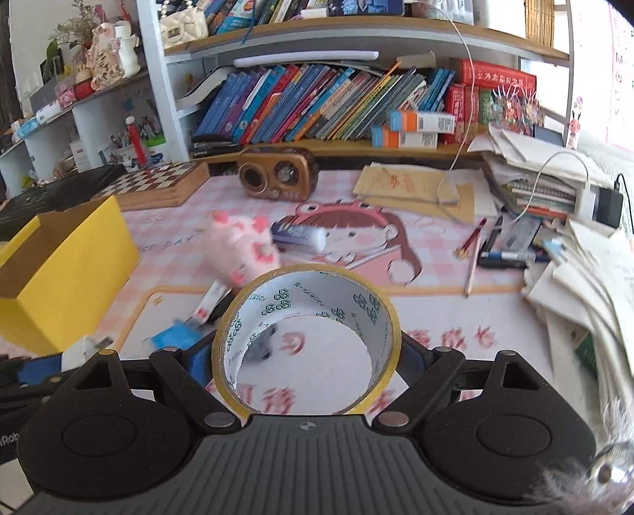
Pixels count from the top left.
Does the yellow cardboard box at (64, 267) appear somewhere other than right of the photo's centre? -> yes
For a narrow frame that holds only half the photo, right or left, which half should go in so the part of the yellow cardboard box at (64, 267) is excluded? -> right
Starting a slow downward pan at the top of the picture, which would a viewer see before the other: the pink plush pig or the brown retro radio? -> the brown retro radio
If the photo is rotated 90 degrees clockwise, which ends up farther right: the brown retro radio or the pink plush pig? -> the brown retro radio
